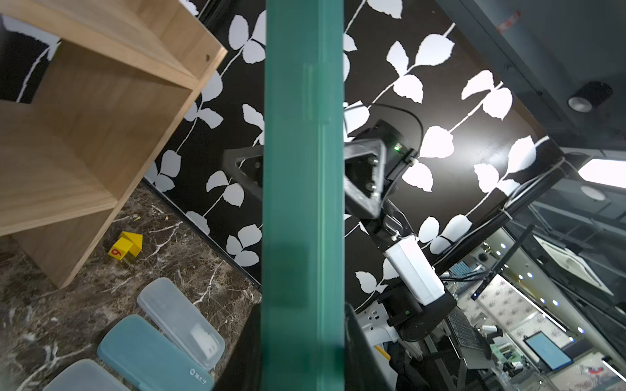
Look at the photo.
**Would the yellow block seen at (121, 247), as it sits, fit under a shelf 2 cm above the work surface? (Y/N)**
N

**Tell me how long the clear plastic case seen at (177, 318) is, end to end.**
22.0 cm

